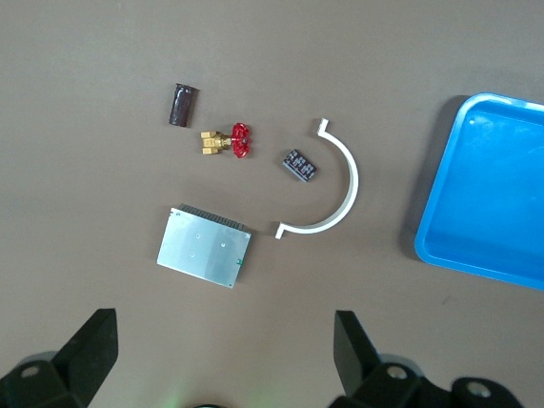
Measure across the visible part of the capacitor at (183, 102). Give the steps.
Real size ≈ 6.2 cm
Edge pixels: (177, 126), (188, 85)
Apparent size = √((188 − 177)² + (126 − 85)²) = 42 px
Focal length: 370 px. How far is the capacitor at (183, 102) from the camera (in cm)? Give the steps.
Distance = focal length × real size / apparent size = 370 × 6.2 / 42 = 54.6 cm
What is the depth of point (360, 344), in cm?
12.1
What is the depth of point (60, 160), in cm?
60.7
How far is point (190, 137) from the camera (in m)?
0.59
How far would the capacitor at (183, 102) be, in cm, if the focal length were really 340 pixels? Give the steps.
Distance = focal length × real size / apparent size = 340 × 6.2 / 42 = 50.2 cm
